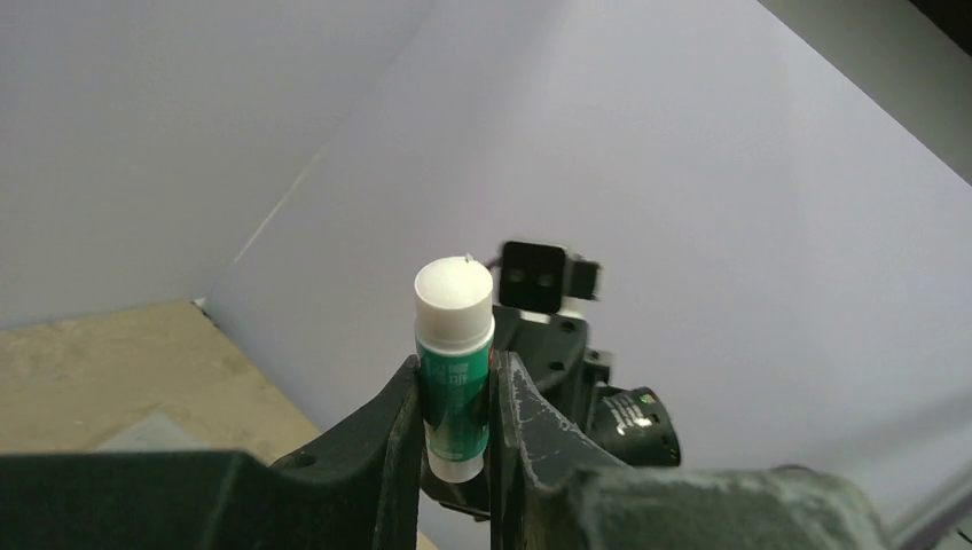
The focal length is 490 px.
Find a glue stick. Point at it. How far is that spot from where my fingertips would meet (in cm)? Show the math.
Where the fingertips would meet: pixel (466, 360), depth ≈ 14.8 cm
Glue stick: pixel (454, 281), depth ≈ 11.0 cm
Ahead = object depth - fingertip depth = 11.0 - 14.8 = -3.8 cm
Right of the fingertips ≈ -0.1 cm
Down from the fingertips ≈ -2.4 cm
Total distance = sqrt(ahead^2 + right^2 + down^2) = sqrt((-3.8)^2 + (-0.1)^2 + (-2.4)^2) = 4.5 cm
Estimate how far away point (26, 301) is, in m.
0.56
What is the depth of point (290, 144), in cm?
75.2
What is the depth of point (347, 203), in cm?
81.8
